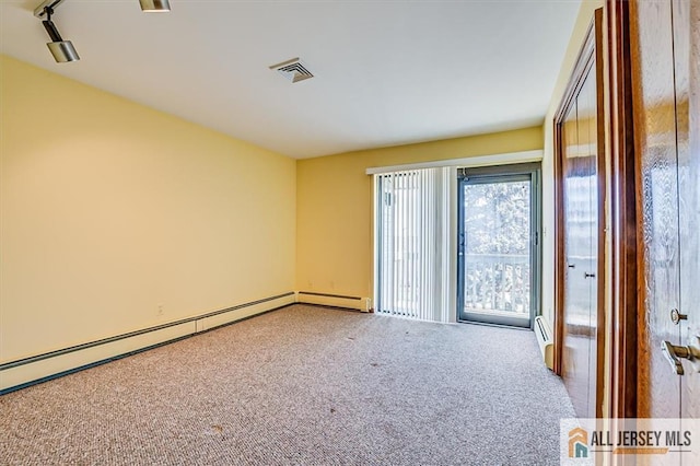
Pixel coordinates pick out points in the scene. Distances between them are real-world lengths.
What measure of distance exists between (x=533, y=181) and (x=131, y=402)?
4.39 meters

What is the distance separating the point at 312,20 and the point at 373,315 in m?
3.57

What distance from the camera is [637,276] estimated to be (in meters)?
1.03

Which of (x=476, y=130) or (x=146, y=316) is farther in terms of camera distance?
(x=476, y=130)

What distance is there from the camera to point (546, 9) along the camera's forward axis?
5.77 feet

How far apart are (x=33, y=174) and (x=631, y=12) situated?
361 centimetres

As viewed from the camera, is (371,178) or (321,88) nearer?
(321,88)

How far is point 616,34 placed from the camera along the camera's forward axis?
1.10 meters

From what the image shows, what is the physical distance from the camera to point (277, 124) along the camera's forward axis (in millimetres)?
3533

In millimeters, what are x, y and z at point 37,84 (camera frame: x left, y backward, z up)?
(2376, -2373, 1128)

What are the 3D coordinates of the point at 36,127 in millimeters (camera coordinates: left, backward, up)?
(2384, -2373, 803)

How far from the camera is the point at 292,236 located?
16.8 ft

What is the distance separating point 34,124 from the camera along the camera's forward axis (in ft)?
7.75

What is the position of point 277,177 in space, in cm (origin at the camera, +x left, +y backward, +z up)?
(112, -479, 85)

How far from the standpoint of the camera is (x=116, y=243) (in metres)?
2.87

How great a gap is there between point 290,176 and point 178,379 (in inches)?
133

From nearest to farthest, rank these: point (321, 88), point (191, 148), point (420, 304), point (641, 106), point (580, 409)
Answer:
point (641, 106)
point (580, 409)
point (321, 88)
point (191, 148)
point (420, 304)

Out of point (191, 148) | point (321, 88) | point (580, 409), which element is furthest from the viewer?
point (191, 148)

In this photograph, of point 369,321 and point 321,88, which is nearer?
point 321,88

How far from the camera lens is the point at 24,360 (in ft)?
7.52

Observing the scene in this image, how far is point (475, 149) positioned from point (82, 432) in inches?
171

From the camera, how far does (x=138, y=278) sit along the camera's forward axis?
3031 millimetres

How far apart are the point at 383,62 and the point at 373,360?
2.46 m
